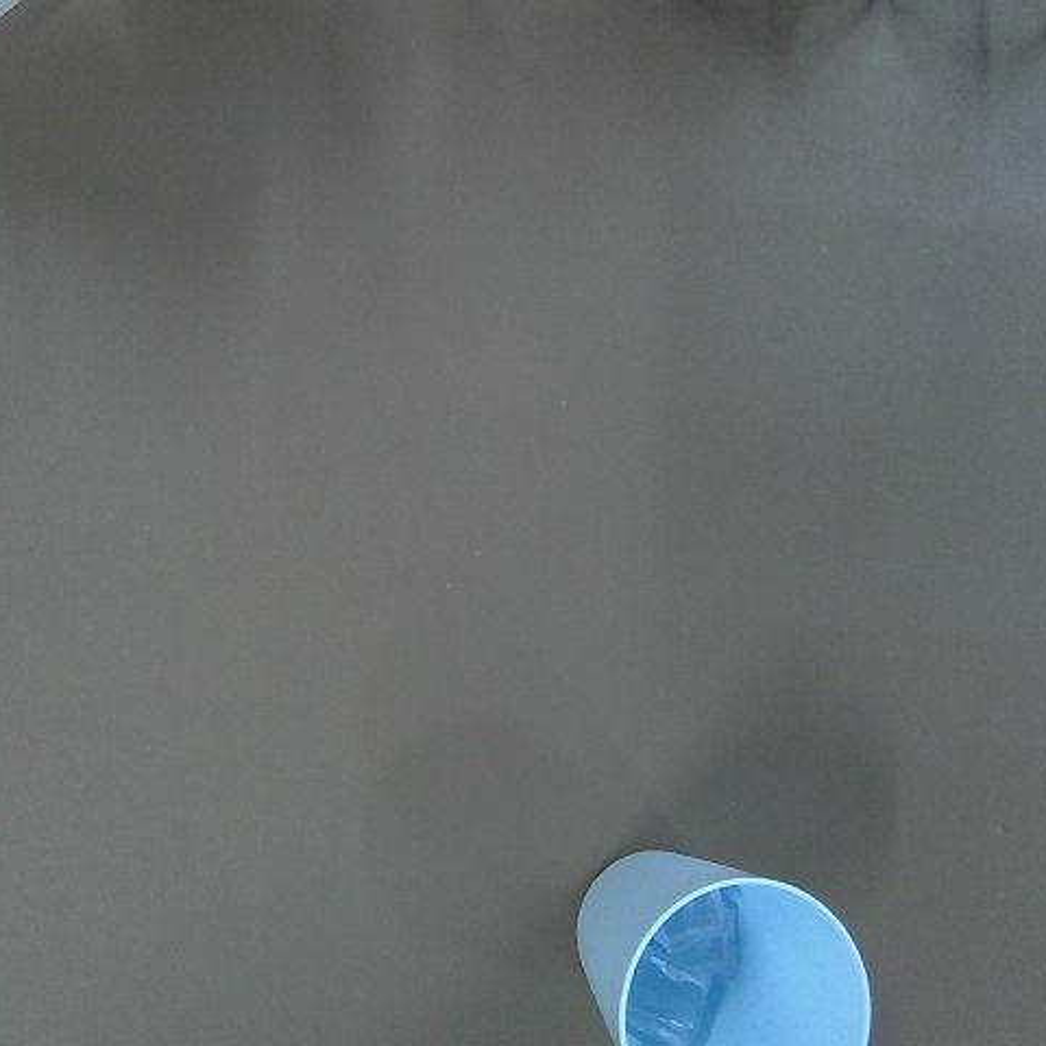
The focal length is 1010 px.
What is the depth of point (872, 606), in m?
0.394
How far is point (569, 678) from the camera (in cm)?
37.6
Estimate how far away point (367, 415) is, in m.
0.375
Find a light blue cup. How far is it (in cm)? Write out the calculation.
Position in the image: (789, 986)
Edges: (580, 949), (855, 949)
Size in the image = 855 − 580 = 275 px
Physical size ≈ 8.7 cm
Depth = focal length × physical size ÷ size in the image = 1010 × 8.7 ÷ 275 = 32.0 cm
